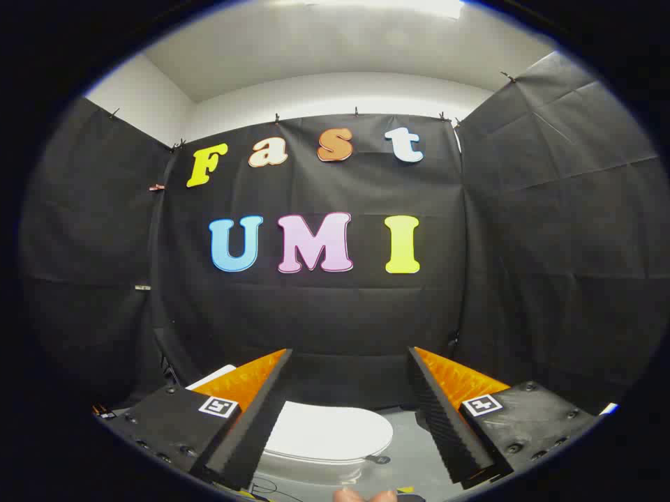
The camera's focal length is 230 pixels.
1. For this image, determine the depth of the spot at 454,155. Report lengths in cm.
104.5
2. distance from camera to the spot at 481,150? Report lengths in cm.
84.3
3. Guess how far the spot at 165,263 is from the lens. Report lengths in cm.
118.2
